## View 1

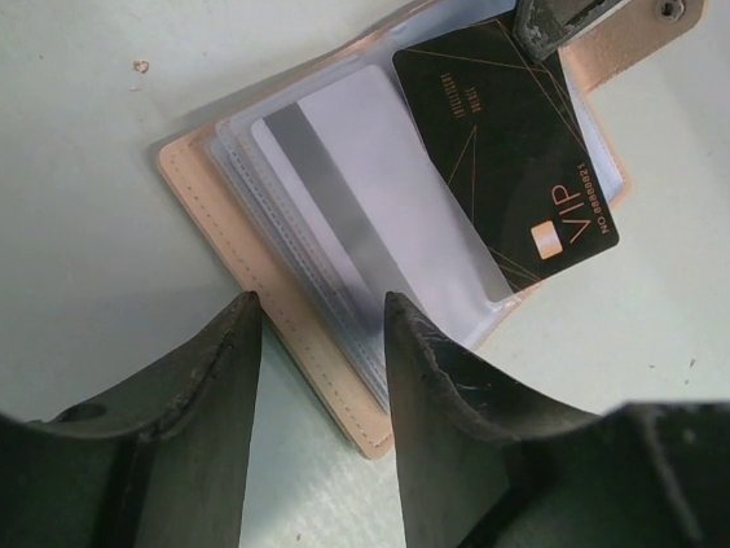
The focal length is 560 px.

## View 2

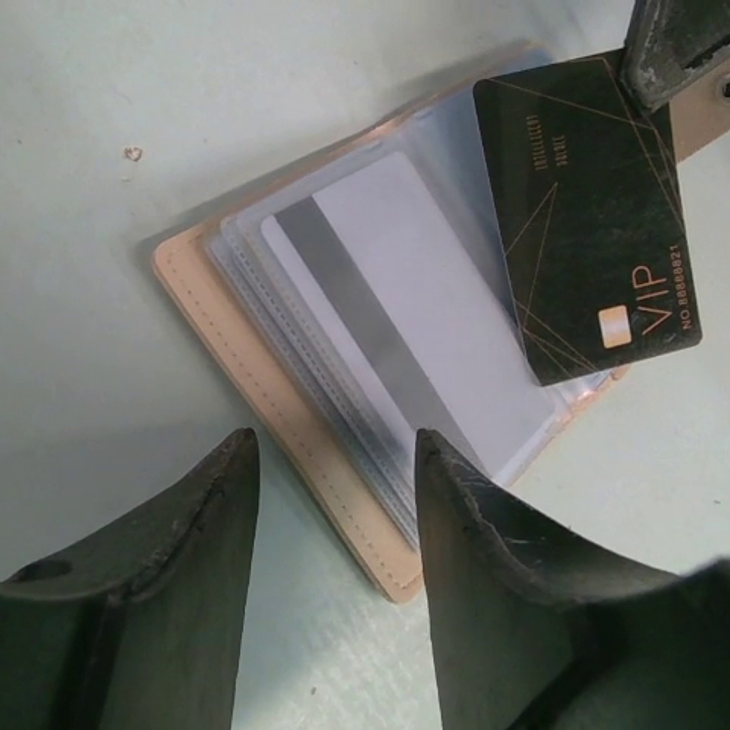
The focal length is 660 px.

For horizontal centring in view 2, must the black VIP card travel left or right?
Left.

